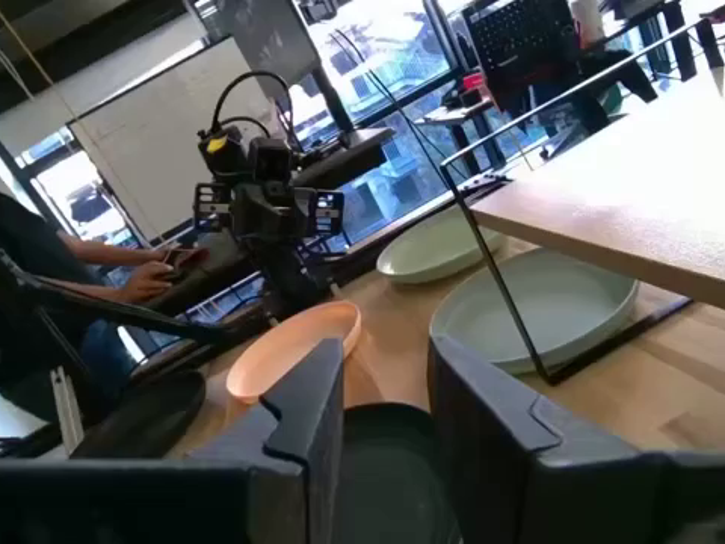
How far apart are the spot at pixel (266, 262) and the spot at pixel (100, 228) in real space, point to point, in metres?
3.23 metres.
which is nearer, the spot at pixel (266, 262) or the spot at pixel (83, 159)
The spot at pixel (266, 262).
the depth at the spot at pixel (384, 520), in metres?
0.31 metres.
